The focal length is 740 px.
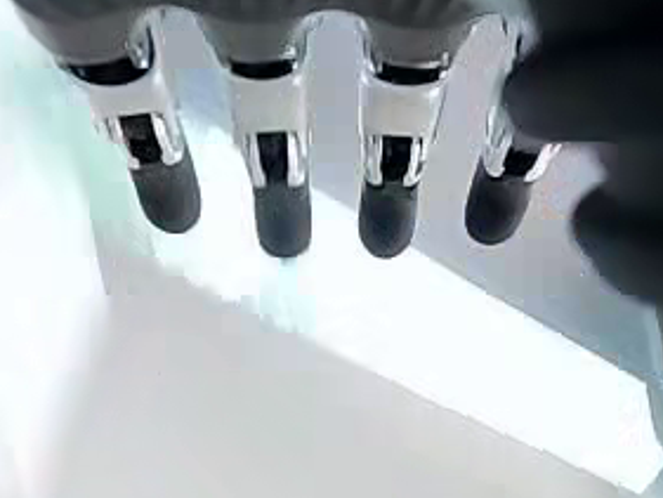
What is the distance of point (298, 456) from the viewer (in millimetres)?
911

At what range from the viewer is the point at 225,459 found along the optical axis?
0.861 metres

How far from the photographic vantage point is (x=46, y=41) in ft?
0.395

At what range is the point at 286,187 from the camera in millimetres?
200

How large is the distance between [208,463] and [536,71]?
2.759 feet

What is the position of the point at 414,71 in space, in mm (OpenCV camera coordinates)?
(16, -34, 156)

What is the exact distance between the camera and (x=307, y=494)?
870mm

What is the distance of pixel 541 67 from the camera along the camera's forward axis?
64 millimetres

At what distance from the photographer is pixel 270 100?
17.0 centimetres

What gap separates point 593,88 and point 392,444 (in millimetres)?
981

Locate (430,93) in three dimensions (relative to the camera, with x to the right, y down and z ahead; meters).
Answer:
(0.020, -0.031, 0.158)

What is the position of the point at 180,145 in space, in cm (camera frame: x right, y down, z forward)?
(-3.8, -2.5, 19.2)

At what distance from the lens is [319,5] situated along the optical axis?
0.085m

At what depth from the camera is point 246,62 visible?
0.516 ft
